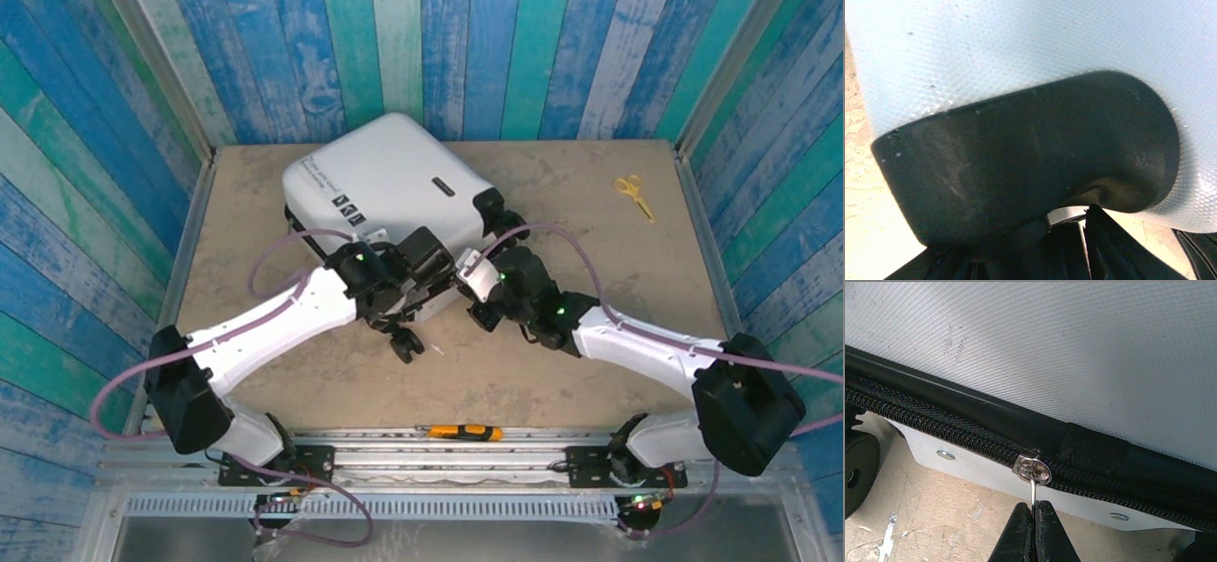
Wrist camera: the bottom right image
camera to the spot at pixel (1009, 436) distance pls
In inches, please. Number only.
3.8

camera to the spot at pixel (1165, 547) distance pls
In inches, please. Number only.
8.7

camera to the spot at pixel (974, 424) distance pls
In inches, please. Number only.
3.9

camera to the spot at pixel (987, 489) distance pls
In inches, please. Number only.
8.6

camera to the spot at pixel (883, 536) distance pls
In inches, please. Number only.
7.7

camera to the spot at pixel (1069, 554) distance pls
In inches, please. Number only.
2.5

